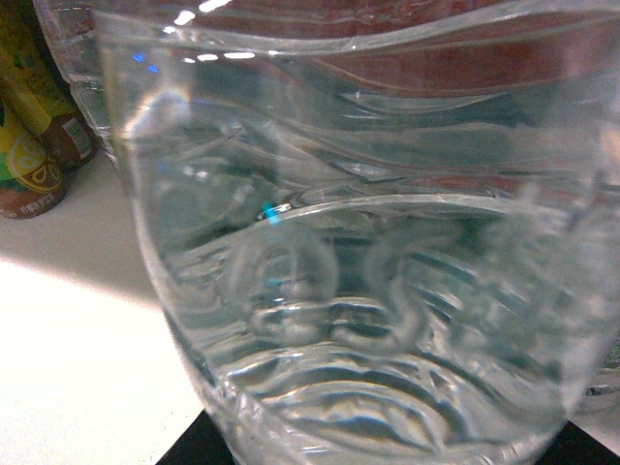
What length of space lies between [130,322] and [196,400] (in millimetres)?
74

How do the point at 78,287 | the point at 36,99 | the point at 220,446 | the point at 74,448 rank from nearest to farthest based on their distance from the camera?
1. the point at 220,446
2. the point at 74,448
3. the point at 78,287
4. the point at 36,99

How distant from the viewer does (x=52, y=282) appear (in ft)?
0.885

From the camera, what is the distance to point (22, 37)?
0.309 meters

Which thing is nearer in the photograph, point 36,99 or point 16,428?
point 16,428

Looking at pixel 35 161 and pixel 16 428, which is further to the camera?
pixel 35 161

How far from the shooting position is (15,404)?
204 millimetres

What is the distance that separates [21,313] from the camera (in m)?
0.252

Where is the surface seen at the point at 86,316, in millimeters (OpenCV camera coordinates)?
(-147, 48, 244)

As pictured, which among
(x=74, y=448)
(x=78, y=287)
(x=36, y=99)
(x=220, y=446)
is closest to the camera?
(x=220, y=446)

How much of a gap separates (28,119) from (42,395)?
230 mm

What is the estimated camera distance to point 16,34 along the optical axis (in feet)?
0.999

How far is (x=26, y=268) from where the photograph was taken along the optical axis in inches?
11.14

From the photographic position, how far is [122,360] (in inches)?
8.51

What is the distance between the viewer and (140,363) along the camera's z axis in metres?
0.213

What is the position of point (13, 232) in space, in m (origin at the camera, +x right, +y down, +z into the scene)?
(-0.250, -0.007, 0.315)

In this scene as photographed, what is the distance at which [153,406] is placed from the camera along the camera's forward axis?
19.4 cm

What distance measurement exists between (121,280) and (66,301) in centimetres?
3.7

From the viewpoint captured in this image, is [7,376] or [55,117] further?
[55,117]

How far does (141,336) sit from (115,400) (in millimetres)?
38

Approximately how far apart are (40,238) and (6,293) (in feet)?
0.178

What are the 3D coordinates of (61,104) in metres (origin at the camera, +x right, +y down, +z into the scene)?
(-0.230, -0.122, 0.344)

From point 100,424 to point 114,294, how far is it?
8.9 centimetres
